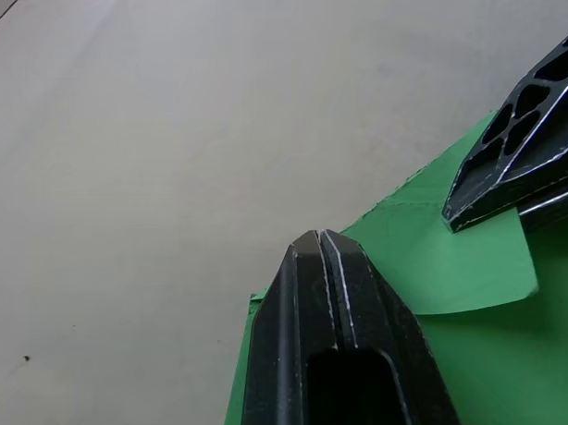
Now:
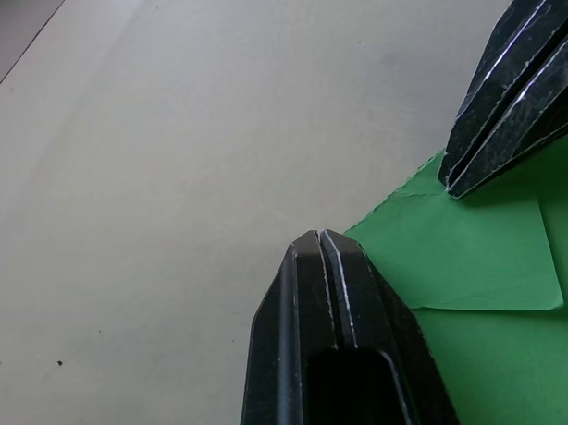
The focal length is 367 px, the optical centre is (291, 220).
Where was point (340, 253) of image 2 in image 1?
on the gripper
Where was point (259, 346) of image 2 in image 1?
on the gripper
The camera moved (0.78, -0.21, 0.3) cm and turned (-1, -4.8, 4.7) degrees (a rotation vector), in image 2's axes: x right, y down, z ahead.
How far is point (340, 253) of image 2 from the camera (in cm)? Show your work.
Match in image 1: it moves with the camera, so can't triangulate
Estimated depth ≈ 7.5 cm
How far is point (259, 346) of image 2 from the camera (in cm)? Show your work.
Match in image 1: it moves with the camera, so can't triangulate
Estimated depth ≈ 6.2 cm
